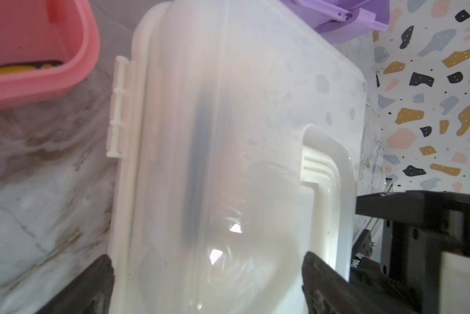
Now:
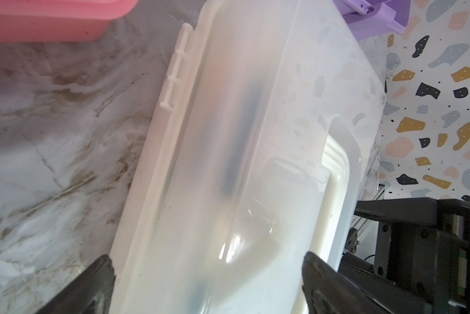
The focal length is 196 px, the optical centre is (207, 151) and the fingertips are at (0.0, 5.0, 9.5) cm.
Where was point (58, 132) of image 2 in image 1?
[36, 195]
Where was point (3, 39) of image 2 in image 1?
out of view
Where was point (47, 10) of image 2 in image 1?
out of view
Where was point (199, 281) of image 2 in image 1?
out of view
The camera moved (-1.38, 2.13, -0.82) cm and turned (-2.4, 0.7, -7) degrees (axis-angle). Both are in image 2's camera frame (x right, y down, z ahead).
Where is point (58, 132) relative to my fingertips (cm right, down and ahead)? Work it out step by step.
Same point in image 1: (36, 195)
Lens distortion: small, but non-square pixels can throw off triangulation
Depth by eye ≈ 14.6 cm
Right of the camera = (x - centre x) · depth / focal length = (58 - 207) · 14.6 / 196 = -11.1 cm
Down from the camera = (y - centre y) · depth / focal length = (132 - 151) · 14.6 / 196 = -1.4 cm
Offset = (right, down, depth) - fingertips = (-11.1, -1.4, 14.6) - (0.0, 5.0, 9.5) = (-11.1, -6.4, 5.1) cm
If I closed now, would that point be between the fingertips? no
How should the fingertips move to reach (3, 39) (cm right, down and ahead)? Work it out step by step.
Same point in image 1: out of view, so can't triangulate
Depth by eye ≈ 11.5 cm
Right of the camera ≈ -12.0 cm
Down from the camera ≈ -6.2 cm
Offset = (right, down, depth) - fingertips = (-12.0, -6.2, 11.5) - (0.0, 5.0, 9.5) = (-12.0, -11.2, 2.0) cm
If I closed now, would that point be between the fingertips? no
